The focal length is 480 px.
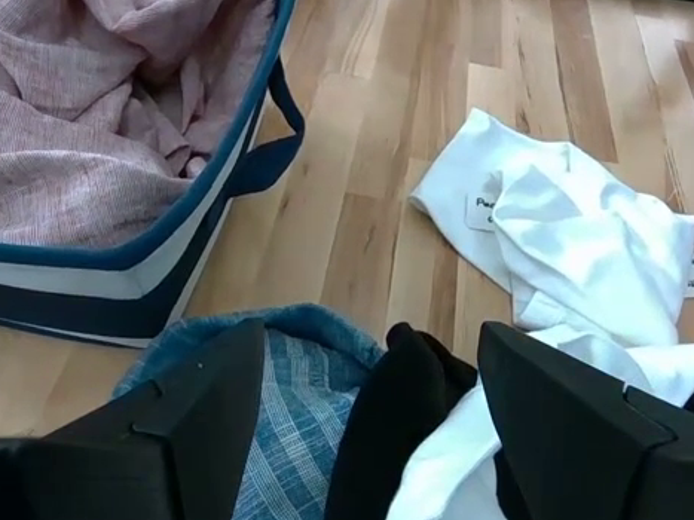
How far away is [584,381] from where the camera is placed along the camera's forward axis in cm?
7.7

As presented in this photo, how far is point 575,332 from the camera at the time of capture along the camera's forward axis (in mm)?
298

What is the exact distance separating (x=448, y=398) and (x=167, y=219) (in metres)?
0.131

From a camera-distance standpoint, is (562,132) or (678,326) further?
(562,132)

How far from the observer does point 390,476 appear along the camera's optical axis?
6.88 inches

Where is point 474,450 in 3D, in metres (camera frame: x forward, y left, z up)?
(0.163, -0.043, -0.065)

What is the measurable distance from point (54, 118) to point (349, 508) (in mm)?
237

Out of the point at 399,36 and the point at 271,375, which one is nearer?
the point at 271,375

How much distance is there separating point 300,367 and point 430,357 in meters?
0.065

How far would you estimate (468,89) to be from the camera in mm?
456

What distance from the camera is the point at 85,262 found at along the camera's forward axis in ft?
0.547

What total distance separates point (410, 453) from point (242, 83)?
0.833 ft

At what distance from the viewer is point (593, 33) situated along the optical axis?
1.747ft

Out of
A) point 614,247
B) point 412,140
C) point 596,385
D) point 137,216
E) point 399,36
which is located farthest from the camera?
point 399,36

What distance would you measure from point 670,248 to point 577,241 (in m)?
0.064

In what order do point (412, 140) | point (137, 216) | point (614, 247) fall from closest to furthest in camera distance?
point (137, 216), point (614, 247), point (412, 140)

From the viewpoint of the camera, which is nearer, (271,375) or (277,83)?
(271,375)

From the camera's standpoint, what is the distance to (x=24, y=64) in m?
0.243

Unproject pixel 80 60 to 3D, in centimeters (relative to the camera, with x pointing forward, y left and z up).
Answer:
(26.1, 14.8, 11.1)

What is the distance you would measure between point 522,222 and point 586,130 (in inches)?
6.89

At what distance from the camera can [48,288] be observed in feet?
0.623

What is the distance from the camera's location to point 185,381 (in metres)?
0.073

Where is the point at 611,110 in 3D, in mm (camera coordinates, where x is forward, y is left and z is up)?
(460, -248, 140)
